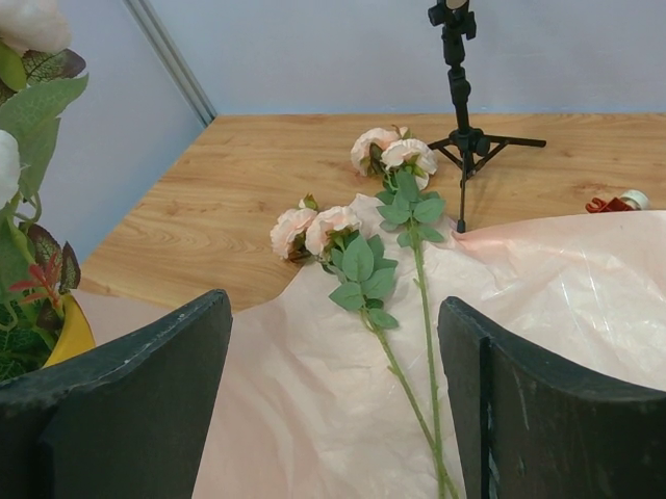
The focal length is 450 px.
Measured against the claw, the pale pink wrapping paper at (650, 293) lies right.
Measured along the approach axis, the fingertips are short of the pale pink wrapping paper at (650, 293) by 5.4 in.
